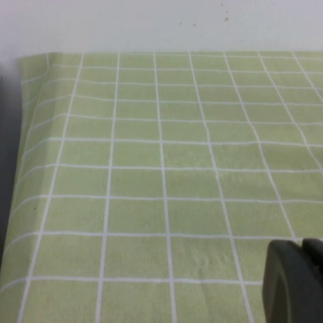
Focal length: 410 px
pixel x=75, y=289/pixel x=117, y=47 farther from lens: Pixel x=117, y=47.
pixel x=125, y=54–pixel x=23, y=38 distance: 5.5 inches.
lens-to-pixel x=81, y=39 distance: 21.8 inches.
